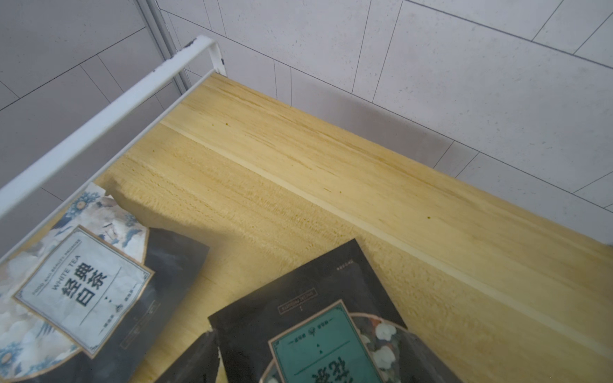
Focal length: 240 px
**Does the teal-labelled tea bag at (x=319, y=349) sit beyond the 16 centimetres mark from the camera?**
nope

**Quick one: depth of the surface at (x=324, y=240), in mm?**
Its depth is about 125 millimetres.

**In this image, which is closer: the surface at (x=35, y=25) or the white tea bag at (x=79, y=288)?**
The white tea bag at (x=79, y=288) is the nearer one.

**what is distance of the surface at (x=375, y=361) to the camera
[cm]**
Roughly 8.9 centimetres from the viewpoint.

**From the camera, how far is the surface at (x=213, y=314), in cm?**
It's roughly 10.4 centimetres from the lens.

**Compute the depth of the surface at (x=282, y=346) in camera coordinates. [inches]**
I'd say 3.6 inches.

